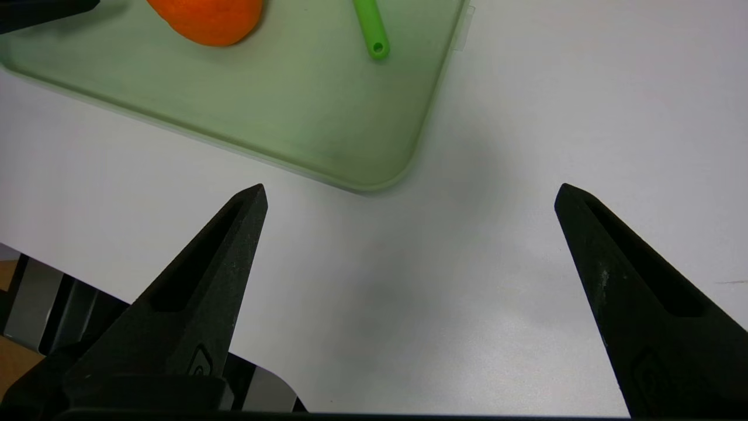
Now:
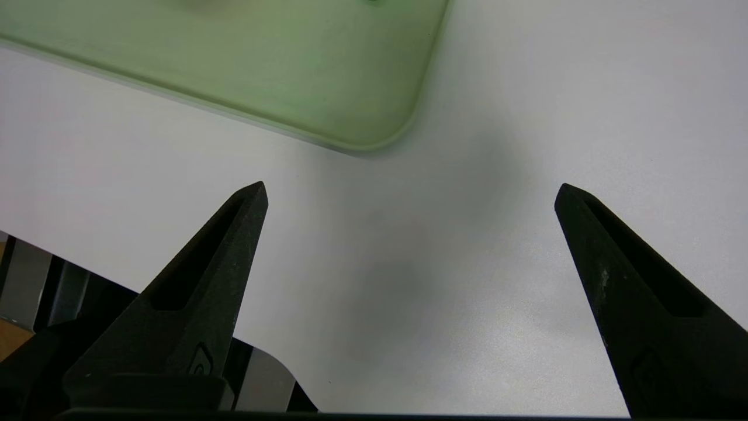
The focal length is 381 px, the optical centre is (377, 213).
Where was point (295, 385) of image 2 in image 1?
[297, 400]
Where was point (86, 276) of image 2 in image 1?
[94, 297]
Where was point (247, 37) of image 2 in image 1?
[266, 86]
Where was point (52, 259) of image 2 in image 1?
[62, 280]
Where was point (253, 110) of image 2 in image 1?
[269, 151]
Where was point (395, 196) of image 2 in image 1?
[395, 232]
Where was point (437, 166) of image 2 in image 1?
[433, 206]
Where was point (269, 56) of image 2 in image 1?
[285, 104]
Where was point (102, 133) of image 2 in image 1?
[127, 166]
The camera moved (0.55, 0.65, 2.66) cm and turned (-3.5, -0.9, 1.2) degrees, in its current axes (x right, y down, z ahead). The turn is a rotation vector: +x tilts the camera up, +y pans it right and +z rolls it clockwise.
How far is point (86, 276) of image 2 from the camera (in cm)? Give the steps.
Match in image 1: (94, 297)
Lens distortion: small
Corrected for the turn = (94, 297) rotated by (3.5, 0.9, -1.2) degrees = (108, 278)
Parallax in x = 108 - 86 = 22 px
Pixels from centre = 108 - 377 = -269 px
Depth = (focal length * move right - pixels from centre * move ahead) / parallax = (381 * 0.55 - (-269) * 2.66) / 22 = (209.55 - (-715.54)) / 22 = 925.09 / 22 = 42.0 cm
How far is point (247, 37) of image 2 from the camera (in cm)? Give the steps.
Match in image 1: (266, 86)
Lens distortion: small
Corrected for the turn = (266, 86) rotated by (3.5, 0.9, -1.2) degrees = (267, 63)
Parallax in y = 63 - 37 = 26 px
Pixels from centre = 63 - 213 = -150 px
Depth = (focal length * move down - pixels from centre * move ahead) / parallax = (381 * 0.65 - (-150) * 2.66) / 26 = (247.65 - (-399)) / 26 = 646.65 / 26 = 24.9 cm
